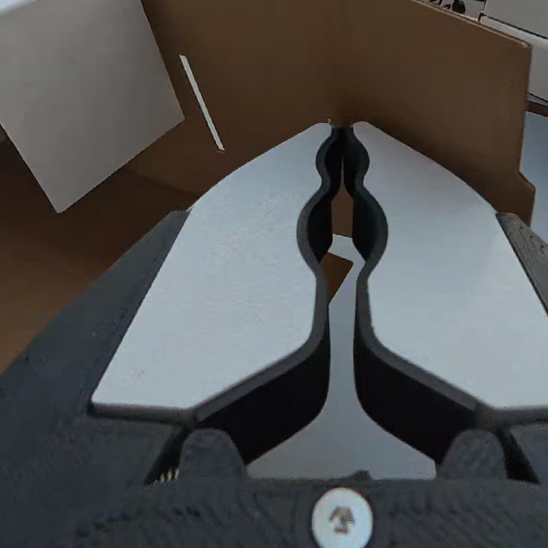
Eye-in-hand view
camera-to-surface at (x=545, y=88) distance ... 16.5 inches.
the surface at (x=418, y=103) depth estimate ... 4.3 inches.
deeper of the surface at (x=522, y=281) and the surface at (x=137, y=28) ... The surface at (x=137, y=28).
